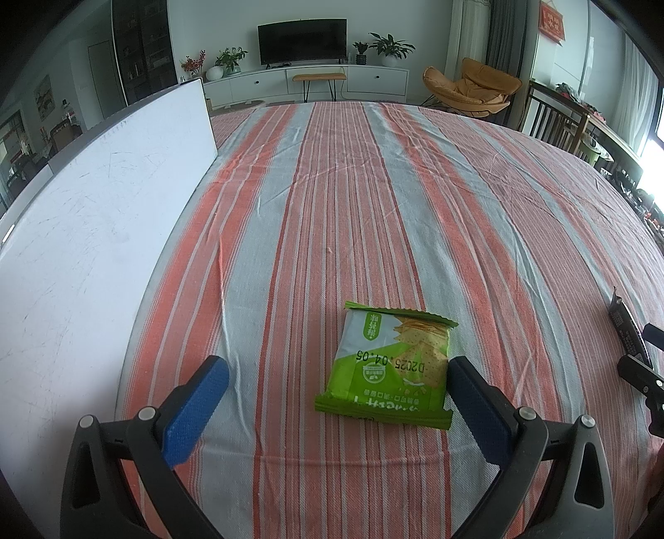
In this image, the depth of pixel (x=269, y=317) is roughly thirteen centimetres.
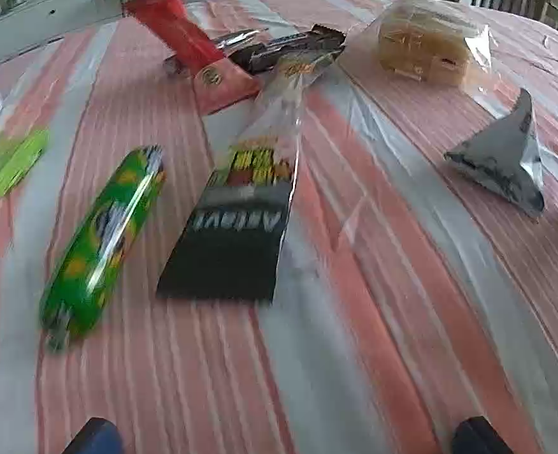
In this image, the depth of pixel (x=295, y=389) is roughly eleven centimetres.
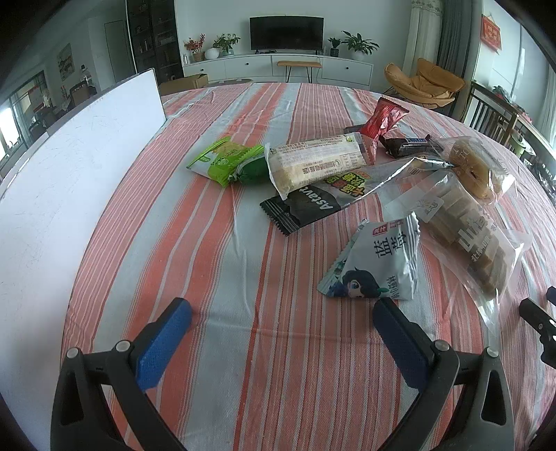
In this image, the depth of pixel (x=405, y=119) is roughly twenty-nine centimetres.
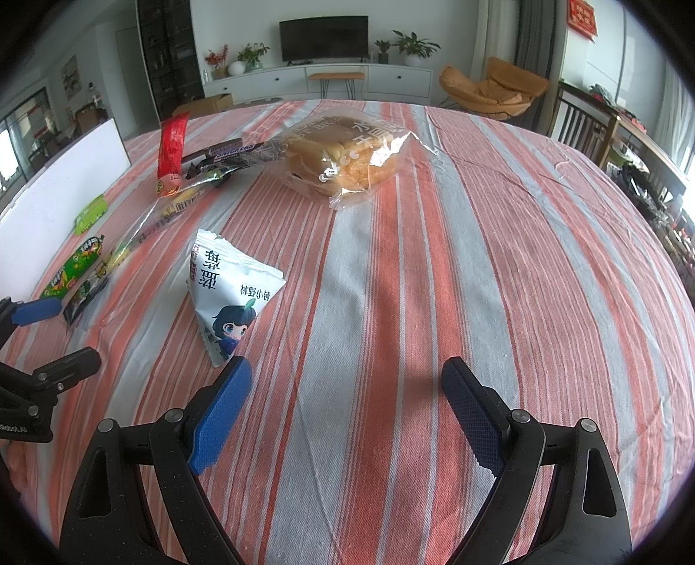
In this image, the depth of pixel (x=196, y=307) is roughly eleven centimetres.
